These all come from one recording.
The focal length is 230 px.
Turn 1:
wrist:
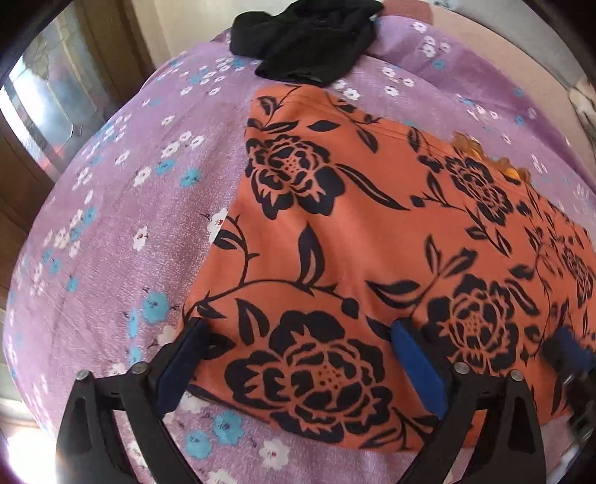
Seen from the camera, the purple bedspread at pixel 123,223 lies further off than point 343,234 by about 5 cm.
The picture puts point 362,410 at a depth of 8 cm.
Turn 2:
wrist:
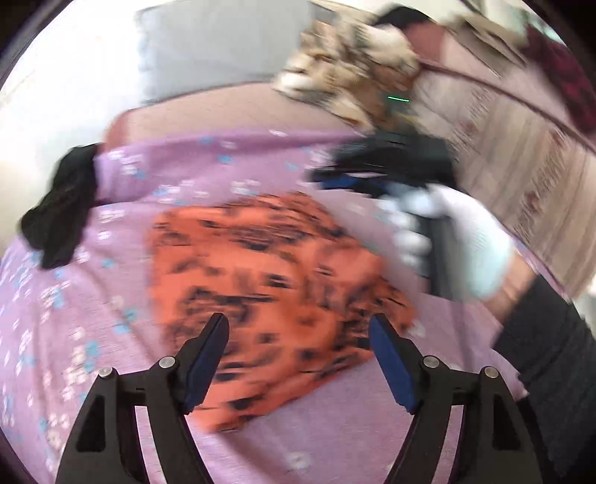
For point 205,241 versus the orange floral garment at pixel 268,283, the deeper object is point 205,241.
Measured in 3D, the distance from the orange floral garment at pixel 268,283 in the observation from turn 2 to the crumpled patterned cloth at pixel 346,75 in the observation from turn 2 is 66 cm.
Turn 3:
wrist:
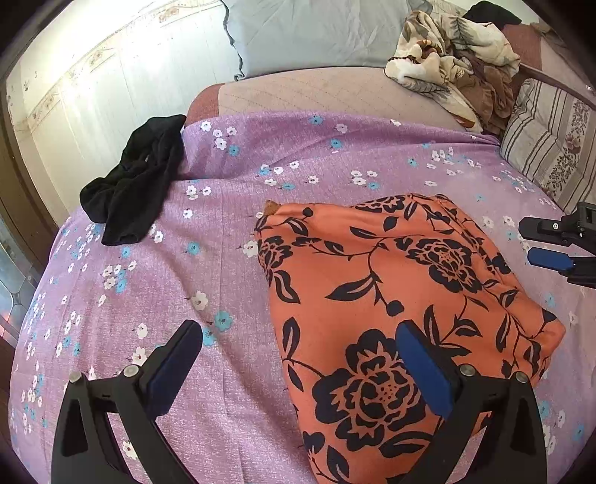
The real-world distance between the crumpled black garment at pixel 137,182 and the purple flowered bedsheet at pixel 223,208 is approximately 21 cm.
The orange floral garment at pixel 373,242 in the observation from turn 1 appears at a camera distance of 11 cm.
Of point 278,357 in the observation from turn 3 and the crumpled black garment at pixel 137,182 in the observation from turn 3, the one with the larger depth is the crumpled black garment at pixel 137,182 in the observation from turn 3.
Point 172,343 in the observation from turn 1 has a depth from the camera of 8 cm.
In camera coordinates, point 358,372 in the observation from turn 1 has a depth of 9 cm.
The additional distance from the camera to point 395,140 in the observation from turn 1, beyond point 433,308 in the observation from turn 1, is 6 cm.
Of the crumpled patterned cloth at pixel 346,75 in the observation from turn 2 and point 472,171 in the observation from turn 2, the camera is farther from the crumpled patterned cloth at pixel 346,75 in the observation from turn 2.
